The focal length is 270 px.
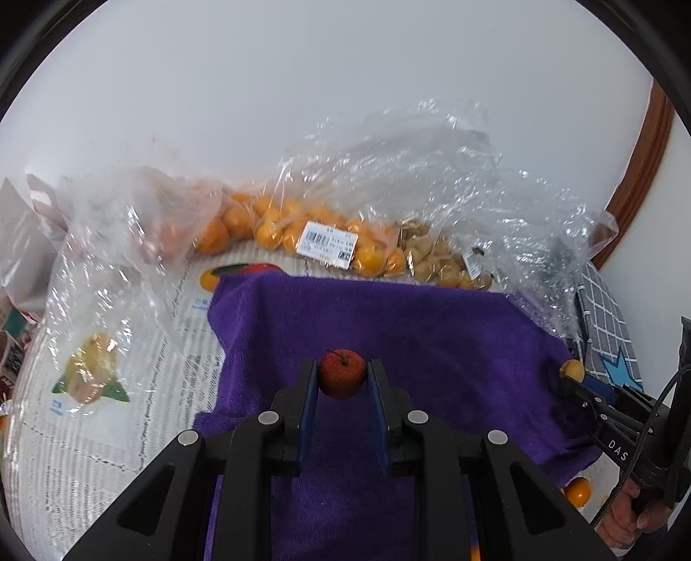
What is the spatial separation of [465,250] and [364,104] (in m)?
0.21

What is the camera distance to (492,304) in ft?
0.82

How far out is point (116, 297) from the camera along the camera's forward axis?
163 mm

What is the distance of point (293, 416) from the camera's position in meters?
0.08

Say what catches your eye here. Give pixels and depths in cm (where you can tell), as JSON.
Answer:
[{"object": "small red apple", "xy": [342, 373], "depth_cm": 11.1}, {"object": "purple towel", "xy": [432, 337], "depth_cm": 23.5}, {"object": "desk", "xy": [108, 432]}]

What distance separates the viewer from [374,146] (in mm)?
269

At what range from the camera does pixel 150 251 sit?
179 millimetres

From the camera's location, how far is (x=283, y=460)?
65mm

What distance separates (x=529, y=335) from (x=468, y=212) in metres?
0.16

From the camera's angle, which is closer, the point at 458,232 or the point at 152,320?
the point at 152,320

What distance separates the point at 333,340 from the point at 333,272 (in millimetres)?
86

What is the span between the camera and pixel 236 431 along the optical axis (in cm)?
6.9

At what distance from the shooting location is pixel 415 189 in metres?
0.29

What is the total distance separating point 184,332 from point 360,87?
1.011 ft

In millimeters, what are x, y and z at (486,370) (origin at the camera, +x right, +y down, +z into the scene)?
(135, 67, 216)

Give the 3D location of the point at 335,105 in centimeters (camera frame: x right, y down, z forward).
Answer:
(-0.7, -22.1, 24.5)

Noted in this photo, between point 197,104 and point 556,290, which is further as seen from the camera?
point 556,290
